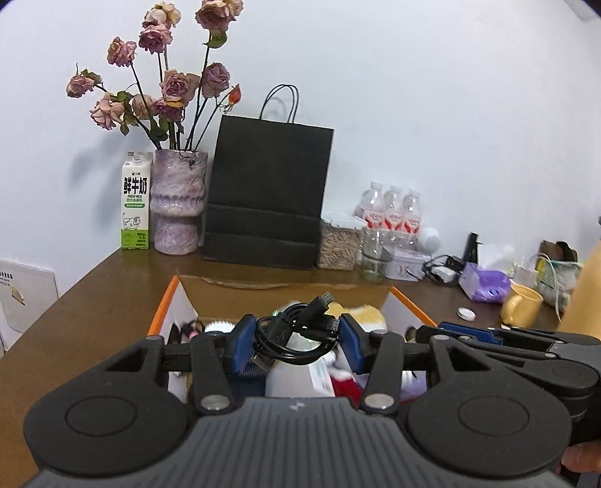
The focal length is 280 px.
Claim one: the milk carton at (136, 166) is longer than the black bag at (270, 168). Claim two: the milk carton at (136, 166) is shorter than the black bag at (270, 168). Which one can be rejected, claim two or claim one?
Claim one
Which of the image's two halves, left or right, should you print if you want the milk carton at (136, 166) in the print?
Left
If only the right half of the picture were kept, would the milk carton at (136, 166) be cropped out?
Yes
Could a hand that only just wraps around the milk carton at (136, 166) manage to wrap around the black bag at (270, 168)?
No
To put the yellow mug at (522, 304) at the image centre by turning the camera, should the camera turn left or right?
Right
